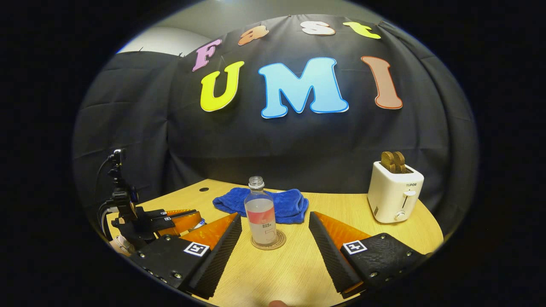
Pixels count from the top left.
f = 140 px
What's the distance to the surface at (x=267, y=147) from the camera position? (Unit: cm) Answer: 56.0
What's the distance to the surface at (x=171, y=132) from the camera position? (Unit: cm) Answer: 80.2
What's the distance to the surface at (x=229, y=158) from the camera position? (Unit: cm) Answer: 65.3
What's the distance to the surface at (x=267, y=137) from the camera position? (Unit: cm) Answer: 54.9
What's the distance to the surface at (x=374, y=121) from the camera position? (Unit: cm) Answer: 37.9
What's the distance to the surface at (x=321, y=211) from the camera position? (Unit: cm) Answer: 38.3
